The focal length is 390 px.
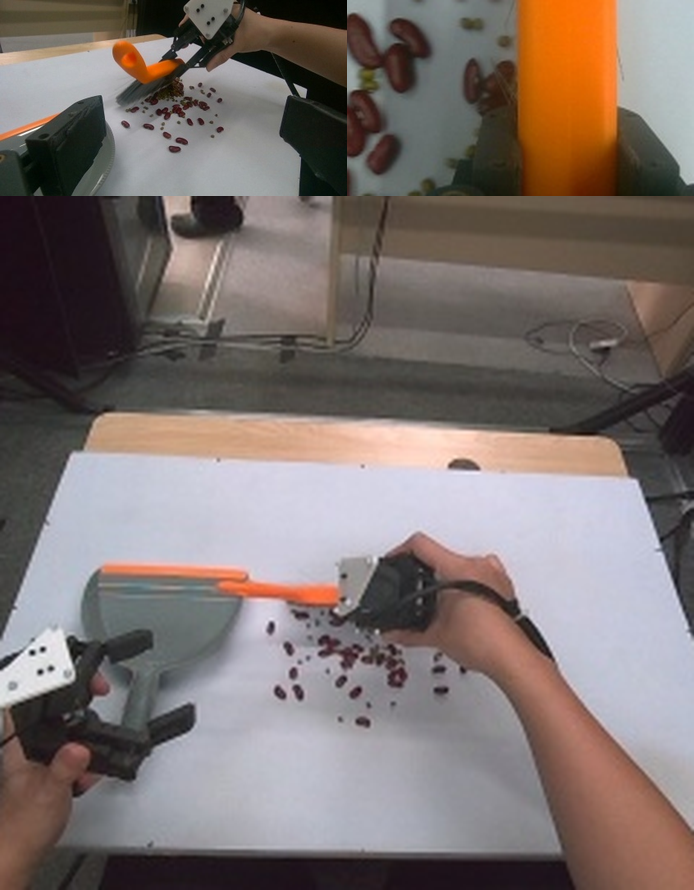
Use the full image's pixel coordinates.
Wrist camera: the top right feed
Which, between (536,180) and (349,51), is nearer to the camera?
(536,180)

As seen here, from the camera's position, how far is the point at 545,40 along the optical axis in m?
0.073

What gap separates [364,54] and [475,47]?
0.128 ft

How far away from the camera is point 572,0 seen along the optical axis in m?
0.074

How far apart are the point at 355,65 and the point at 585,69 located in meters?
0.086

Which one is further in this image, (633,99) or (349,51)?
(633,99)

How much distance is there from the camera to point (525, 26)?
0.075 metres

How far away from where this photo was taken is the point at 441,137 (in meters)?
0.139

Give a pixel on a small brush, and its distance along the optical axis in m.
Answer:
(567, 63), 0.073 m

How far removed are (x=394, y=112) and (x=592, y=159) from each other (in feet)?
0.271

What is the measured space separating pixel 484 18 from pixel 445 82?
29 millimetres

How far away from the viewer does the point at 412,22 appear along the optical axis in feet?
0.453

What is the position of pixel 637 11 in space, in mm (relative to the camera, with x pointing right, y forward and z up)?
(55, 186, 40)

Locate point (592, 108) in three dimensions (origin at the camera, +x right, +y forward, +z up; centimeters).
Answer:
(1.3, 7.2, -0.2)

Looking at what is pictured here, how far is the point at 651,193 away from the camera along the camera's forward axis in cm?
6.3

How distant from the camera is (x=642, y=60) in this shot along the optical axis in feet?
0.609

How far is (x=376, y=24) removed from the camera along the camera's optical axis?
134 millimetres

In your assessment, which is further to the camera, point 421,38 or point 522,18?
point 421,38
